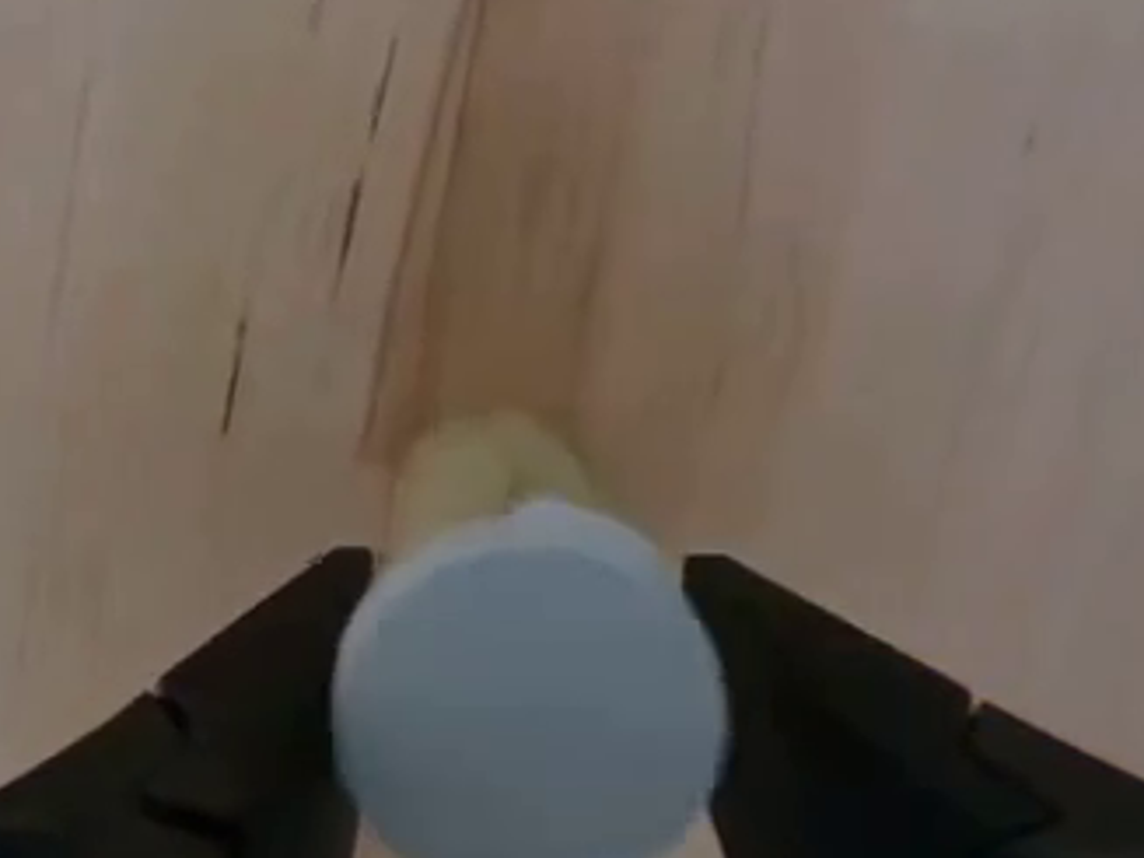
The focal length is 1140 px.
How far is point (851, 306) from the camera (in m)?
0.13
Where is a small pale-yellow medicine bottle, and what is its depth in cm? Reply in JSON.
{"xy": [488, 464], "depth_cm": 12.0}
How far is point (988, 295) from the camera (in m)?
0.13
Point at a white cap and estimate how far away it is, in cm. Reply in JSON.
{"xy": [533, 698], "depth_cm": 7.1}
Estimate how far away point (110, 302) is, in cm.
12.9
